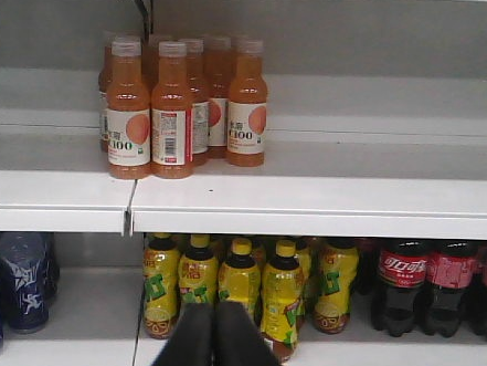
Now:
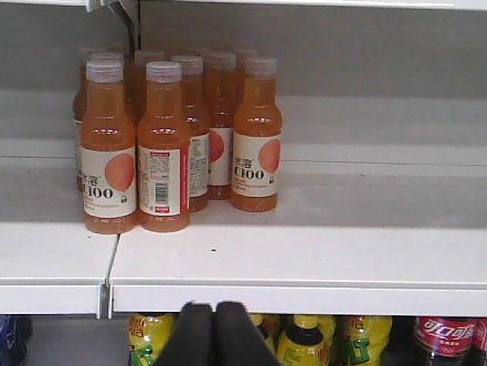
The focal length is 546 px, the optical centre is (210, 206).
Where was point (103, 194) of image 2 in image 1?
[124, 146]
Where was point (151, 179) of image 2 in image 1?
[162, 135]
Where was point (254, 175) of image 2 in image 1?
[245, 135]
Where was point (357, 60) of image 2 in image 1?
[332, 45]
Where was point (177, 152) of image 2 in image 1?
[182, 113]
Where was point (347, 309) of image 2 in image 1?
[313, 231]
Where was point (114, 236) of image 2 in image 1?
[132, 181]
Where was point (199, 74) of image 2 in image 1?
[200, 53]
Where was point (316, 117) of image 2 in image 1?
[298, 93]
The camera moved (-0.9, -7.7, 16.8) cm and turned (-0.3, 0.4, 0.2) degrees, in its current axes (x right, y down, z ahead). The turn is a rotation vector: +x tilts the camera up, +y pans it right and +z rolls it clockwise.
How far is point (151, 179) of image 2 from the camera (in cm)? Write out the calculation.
Same point in image 1: (162, 135)
Lens distortion: small
Corrected for the turn = (162, 135) rotated by (0.3, -0.4, -0.2) degrees = (158, 132)
Disparity in y = 132 − 179 = -47 px
Pixels from centre = 132 − 206 = -74 px
Depth = (focal length × move down − pixels from centre × move ahead) / disparity = (546 × (-7.7) − (-74) × 16.8) / (-47) = (-4204.2 − (-1243.2)) / (-47) = -2961 / (-47) = 63.0 cm
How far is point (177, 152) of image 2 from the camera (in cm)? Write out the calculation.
Same point in image 1: (182, 113)
Lens distortion: small
Corrected for the turn = (182, 113) rotated by (0.3, -0.4, -0.2) degrees = (178, 110)
Disparity in y = 110 − 152 = -42 px
Pixels from centre = 110 − 206 = -96 px
Depth = (focal length × move down − pixels from centre × move ahead) / disparity = (546 × (-7.7) − (-96) × 16.8) / (-42) = (-4204.2 − (-1612.8)) / (-42) = -2591.4 / (-42) = 61.7 cm
